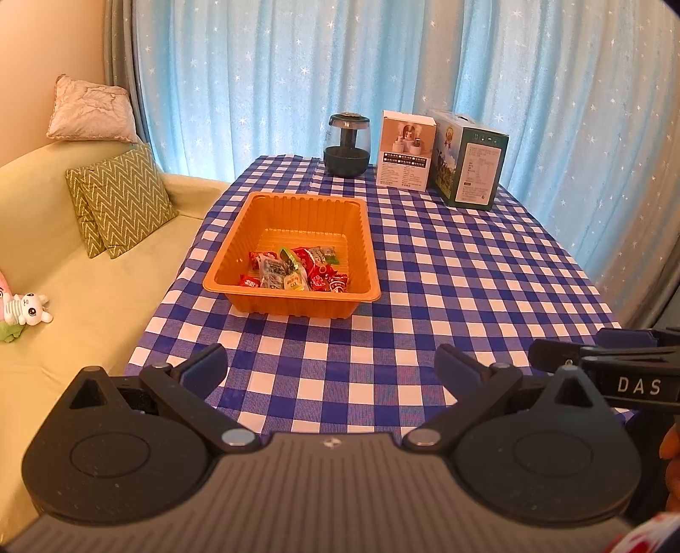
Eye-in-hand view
Q1. Moving the orange plastic tray at (272,221) horizontally to reach the green box at (468,152): right or left?
A: right
B: left
A1. A: right

Q2. Would the orange plastic tray at (272,221) turn out narrow enough for fingers spreading to 0.1 metres?
A: No
B: Yes
A2. A: No

